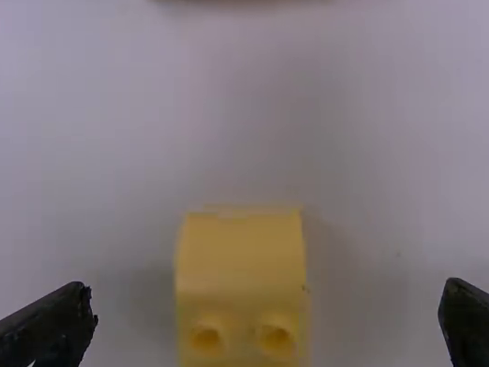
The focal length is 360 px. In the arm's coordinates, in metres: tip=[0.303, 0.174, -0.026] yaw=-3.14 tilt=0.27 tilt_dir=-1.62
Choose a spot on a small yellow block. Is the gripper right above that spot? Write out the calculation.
Small yellow block: pixel (242, 262)
Going straight down, the gripper lands at: (265, 302)
Gap right in the picture ~ -0.006 m
Gap up in the picture ~ 0.016 m
Picture right, in the arm's axes = (cos(yaw), sin(yaw)) = (cos(-3.14), sin(-3.14)) = (-1.000, -0.002)
Picture up, in the arm's axes = (-sin(yaw), cos(yaw)) = (0.002, -1.000)
Move = gap right * picture right + gap up * picture up = -0.006 * (-1.000, -0.002) + 0.016 * (0.002, -1.000) = (0.006, -0.016) m
Goal = tip + move = (0.303, 0.174) + (0.006, -0.016) = (0.309, 0.158) m
Length of the move = sqrt(0.006**2 + (-0.016)**2) = 0.017 m
Lined up (within 0.02 m)? 0.017 < 0.02, so yes
